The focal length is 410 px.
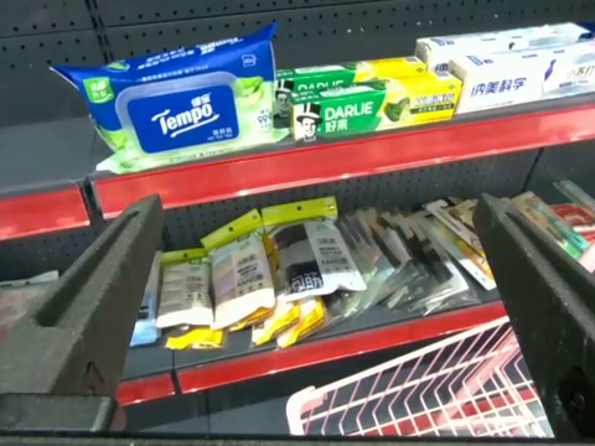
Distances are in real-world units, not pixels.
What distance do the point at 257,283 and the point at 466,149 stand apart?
16.21 inches

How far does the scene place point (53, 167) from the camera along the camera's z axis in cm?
40.6

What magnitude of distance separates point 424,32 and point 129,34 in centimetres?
46.5

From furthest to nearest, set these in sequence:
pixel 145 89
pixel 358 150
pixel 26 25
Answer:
pixel 26 25 > pixel 358 150 > pixel 145 89

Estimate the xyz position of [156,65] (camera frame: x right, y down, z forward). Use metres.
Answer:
(-0.121, -0.136, 0.348)

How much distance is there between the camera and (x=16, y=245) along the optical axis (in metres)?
0.775

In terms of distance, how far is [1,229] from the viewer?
383mm

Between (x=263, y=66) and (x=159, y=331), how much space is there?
0.532m

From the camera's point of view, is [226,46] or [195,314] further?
[195,314]

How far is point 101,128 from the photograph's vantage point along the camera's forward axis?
357 mm

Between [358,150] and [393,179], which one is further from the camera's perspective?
[393,179]

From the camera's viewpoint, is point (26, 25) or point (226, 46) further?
point (26, 25)

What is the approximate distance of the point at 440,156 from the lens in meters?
0.462

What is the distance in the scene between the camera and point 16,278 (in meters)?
0.808

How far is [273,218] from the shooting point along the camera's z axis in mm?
817

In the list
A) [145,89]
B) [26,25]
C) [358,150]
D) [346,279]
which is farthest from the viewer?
[346,279]

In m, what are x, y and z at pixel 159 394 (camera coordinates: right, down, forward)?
(-0.237, 0.294, 0.694)

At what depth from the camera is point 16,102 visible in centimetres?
52.3

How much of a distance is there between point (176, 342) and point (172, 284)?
0.348 ft

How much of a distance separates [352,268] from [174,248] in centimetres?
37.2

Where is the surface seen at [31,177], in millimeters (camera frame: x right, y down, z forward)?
(-262, -45, 395)

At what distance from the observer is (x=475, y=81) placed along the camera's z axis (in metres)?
0.442

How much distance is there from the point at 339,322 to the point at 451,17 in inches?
21.83
